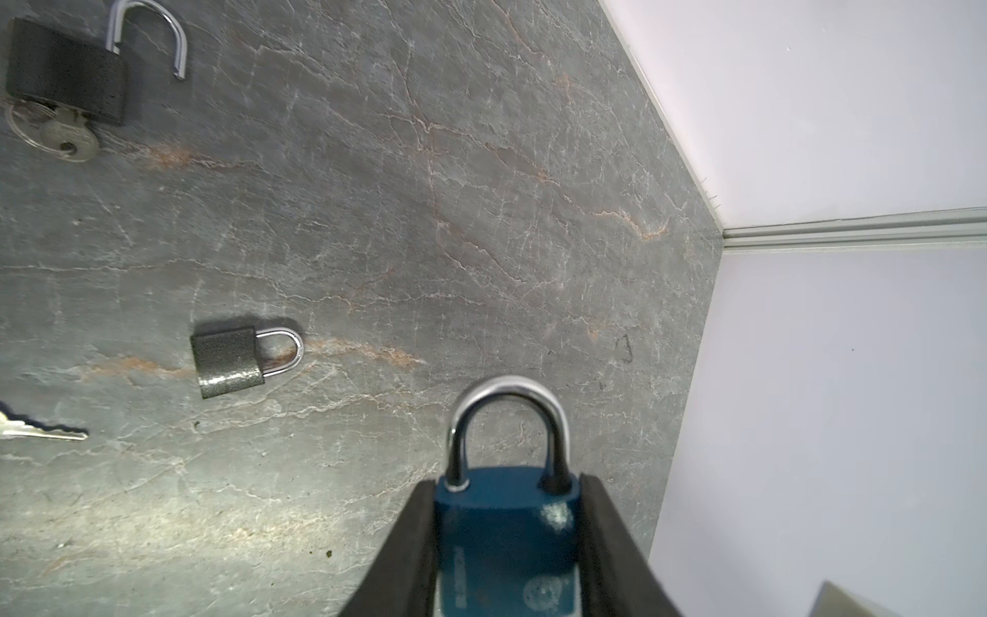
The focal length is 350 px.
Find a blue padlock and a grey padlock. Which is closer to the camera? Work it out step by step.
Blue padlock: at (505, 510), depth ≈ 7.7 cm
Grey padlock: at (227, 365), depth ≈ 18.6 cm
Depths: 7.7 < 18.6
Closer: blue padlock
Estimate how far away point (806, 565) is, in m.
0.471
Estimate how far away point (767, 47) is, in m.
0.396
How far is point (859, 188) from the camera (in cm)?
51.5
